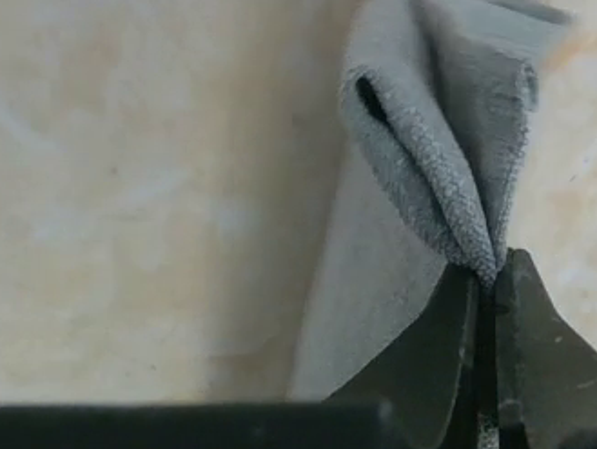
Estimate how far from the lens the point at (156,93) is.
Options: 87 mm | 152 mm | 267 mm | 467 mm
267 mm
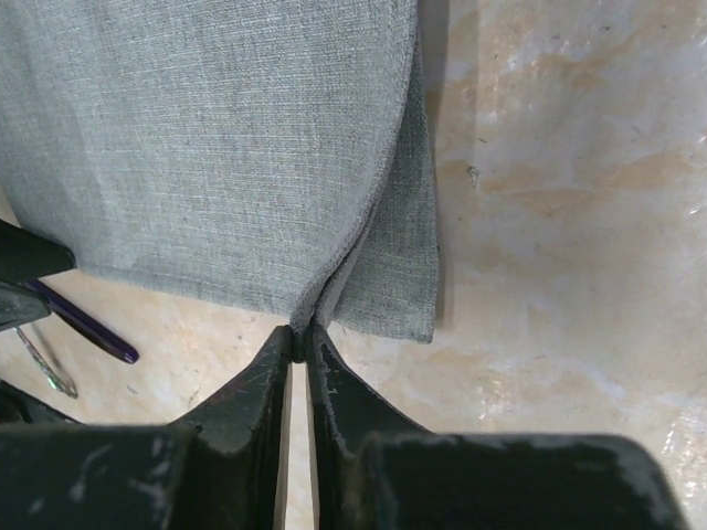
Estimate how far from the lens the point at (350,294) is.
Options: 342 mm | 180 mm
180 mm
